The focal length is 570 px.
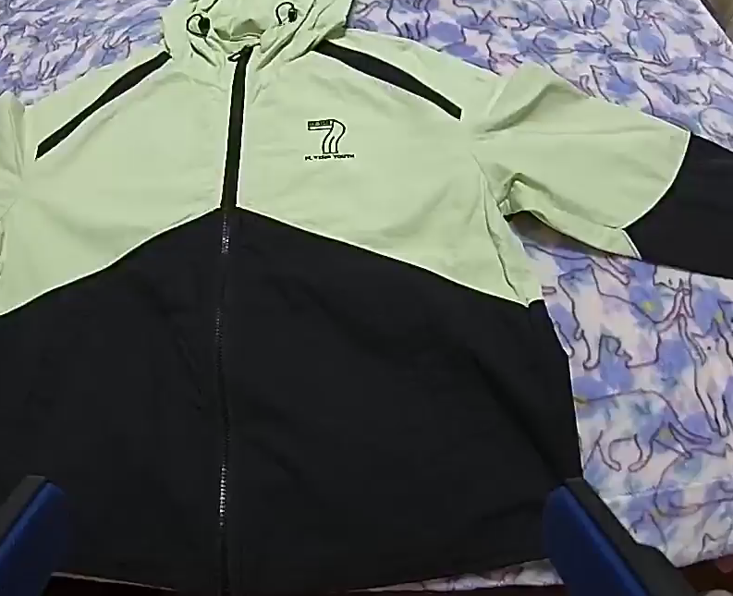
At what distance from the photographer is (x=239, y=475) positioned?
42.0 cm

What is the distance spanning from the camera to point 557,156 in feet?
1.85

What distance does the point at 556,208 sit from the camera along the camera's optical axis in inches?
20.71

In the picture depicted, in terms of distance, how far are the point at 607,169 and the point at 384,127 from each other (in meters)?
0.25

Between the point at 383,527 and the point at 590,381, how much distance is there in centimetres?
21.5

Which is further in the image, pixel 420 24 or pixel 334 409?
pixel 420 24

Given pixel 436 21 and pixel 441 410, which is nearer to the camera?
pixel 441 410

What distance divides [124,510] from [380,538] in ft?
0.68

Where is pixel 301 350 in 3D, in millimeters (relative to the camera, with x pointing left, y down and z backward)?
(53, 43, -463)

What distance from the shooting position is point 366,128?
0.59 meters

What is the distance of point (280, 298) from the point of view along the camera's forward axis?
1.595 ft

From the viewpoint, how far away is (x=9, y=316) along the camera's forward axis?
1.549ft

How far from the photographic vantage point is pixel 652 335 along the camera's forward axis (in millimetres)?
485

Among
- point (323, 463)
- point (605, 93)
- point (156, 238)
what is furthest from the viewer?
point (605, 93)

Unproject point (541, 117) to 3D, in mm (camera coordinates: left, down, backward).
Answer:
(-197, -199, -591)

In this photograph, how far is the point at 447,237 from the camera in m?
0.51

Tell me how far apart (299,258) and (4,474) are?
332 mm

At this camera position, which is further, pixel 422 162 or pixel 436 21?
pixel 436 21

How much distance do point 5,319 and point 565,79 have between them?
2.136 ft

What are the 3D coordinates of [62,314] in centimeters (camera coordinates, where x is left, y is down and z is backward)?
(28.4, 1.4, -47.9)

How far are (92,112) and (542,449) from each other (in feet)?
1.99

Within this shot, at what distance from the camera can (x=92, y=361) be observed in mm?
462

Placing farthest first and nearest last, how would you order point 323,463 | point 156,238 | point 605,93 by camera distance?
point 605,93, point 156,238, point 323,463
